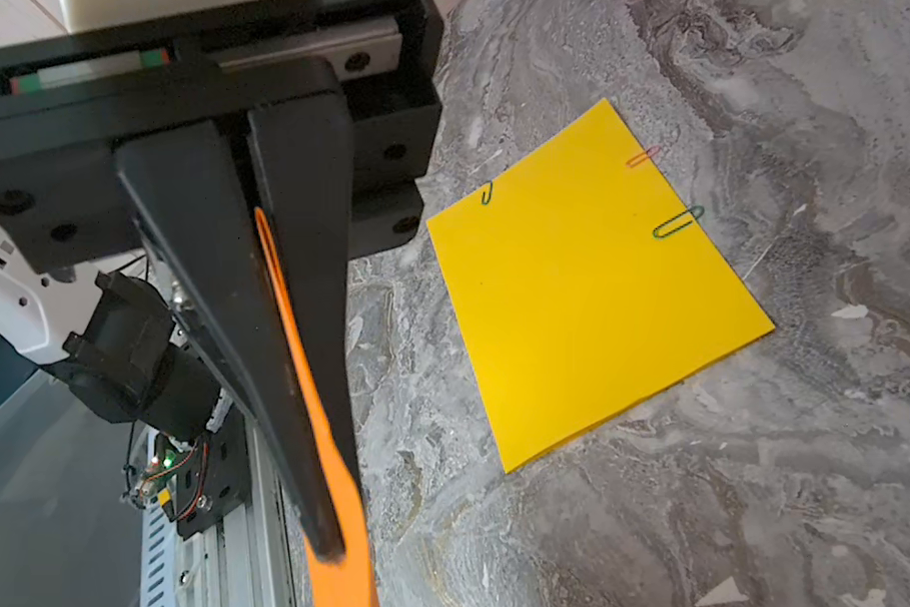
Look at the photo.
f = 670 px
the yellow document located at (598, 295) est. width: 155 mm
depth at the yellow document located at (598, 295): 392 mm
